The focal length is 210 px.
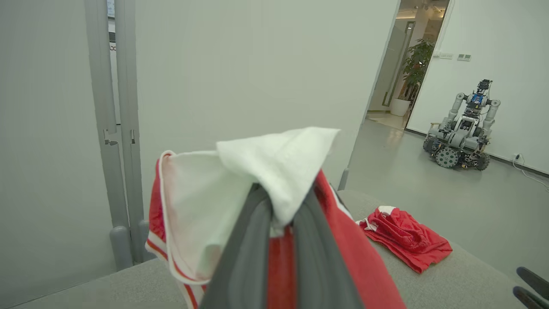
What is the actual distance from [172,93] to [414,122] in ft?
13.700

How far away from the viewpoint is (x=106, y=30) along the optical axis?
1.297 ft

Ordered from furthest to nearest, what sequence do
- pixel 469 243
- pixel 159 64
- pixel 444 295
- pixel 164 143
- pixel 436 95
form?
pixel 436 95
pixel 469 243
pixel 164 143
pixel 159 64
pixel 444 295

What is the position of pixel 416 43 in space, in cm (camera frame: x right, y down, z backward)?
(269.5, -197.7, -387.7)

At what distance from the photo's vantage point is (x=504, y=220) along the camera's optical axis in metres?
1.465

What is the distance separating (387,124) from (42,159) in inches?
176.47

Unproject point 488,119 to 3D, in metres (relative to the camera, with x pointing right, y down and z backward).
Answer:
(2.541, -0.332, -2.374)

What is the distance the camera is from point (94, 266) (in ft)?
1.770

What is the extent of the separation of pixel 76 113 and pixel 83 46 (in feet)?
0.440

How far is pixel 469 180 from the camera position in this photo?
6.819 feet

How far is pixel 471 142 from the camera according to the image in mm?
2227

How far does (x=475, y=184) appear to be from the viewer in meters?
1.978

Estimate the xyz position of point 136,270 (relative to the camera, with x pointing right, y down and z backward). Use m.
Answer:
(-0.222, 0.198, -0.326)

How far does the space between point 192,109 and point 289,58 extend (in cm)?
34.8

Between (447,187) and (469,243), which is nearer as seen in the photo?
(469,243)

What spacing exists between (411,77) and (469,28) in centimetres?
118.8

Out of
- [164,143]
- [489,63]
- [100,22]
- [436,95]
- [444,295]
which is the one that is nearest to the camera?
[444,295]

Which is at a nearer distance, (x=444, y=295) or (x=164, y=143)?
(x=444, y=295)

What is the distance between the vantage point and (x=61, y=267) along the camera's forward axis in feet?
1.605

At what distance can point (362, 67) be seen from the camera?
3.029 ft

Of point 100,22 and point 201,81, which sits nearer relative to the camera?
point 100,22

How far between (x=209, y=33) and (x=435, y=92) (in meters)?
4.016

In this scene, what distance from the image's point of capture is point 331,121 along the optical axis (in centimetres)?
93.2
